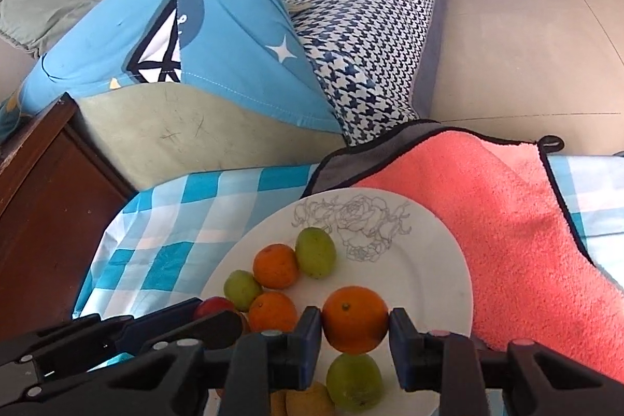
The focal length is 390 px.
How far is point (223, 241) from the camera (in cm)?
34.9
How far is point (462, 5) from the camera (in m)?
1.188
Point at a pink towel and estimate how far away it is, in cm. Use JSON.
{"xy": [492, 194], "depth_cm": 22.7}
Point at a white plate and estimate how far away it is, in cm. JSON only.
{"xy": [394, 247], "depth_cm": 25.2}
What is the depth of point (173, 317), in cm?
19.5
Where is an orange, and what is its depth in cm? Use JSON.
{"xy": [353, 313], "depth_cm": 13.3}
